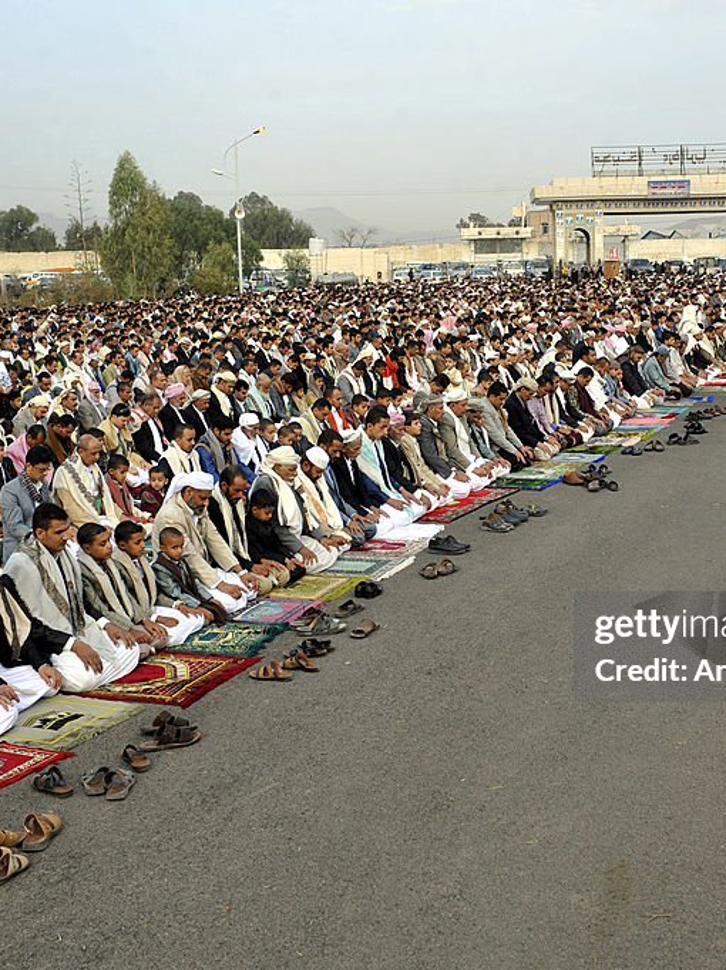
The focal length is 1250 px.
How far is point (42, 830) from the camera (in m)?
4.691
